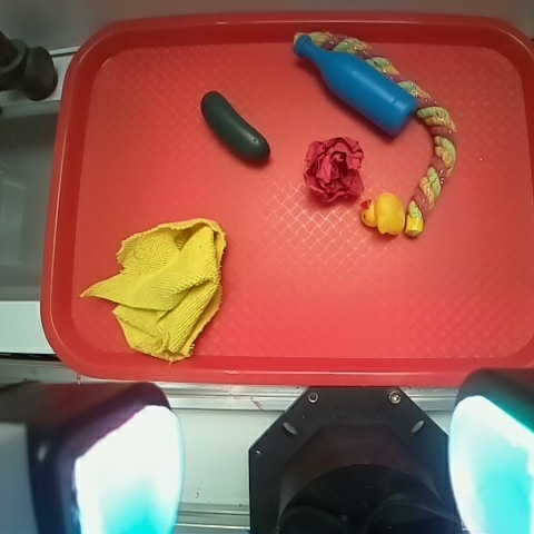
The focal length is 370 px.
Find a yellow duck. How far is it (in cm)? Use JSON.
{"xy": [383, 214], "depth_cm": 27.1}
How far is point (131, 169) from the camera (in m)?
0.308
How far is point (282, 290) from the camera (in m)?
0.292
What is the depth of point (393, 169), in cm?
29.8
